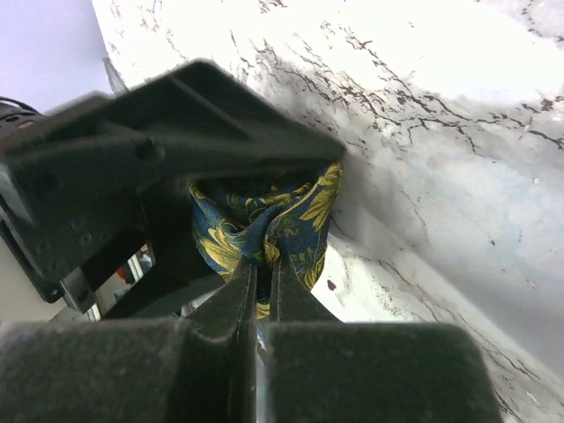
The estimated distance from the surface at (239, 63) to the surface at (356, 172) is 4 in.
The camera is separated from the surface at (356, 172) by 6 in.
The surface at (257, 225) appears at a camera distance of 5 in.
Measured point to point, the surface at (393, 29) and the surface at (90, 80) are 31 in apart.
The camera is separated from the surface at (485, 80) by 4 in.
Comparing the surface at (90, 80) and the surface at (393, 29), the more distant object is the surface at (90, 80).
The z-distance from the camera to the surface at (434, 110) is 4 in.
